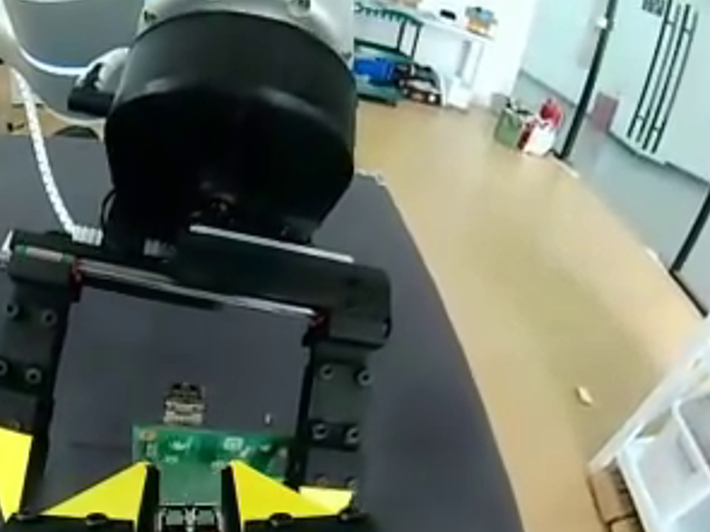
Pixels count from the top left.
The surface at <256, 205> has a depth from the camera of 143 mm.
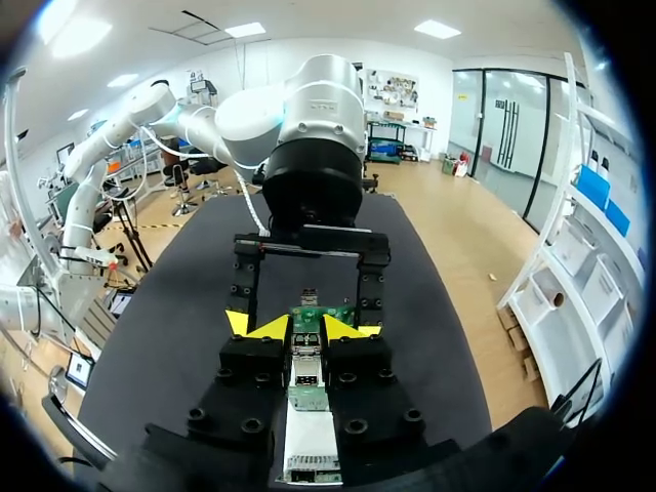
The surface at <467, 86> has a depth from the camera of 2670 mm.
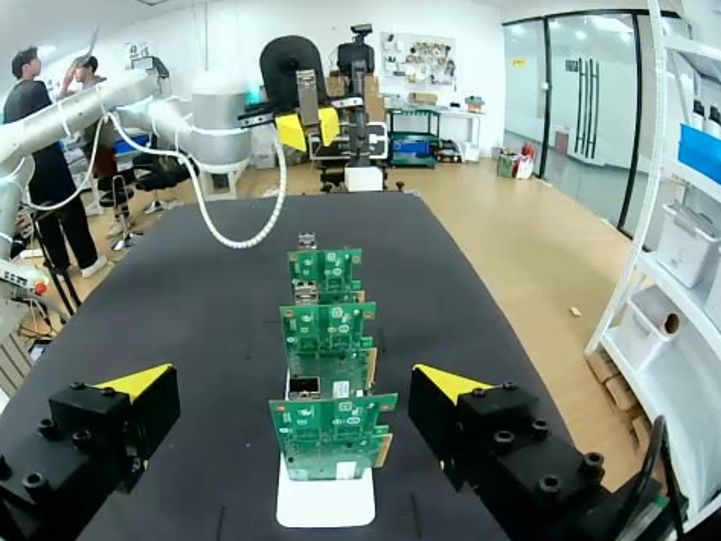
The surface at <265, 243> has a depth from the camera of 598 mm.
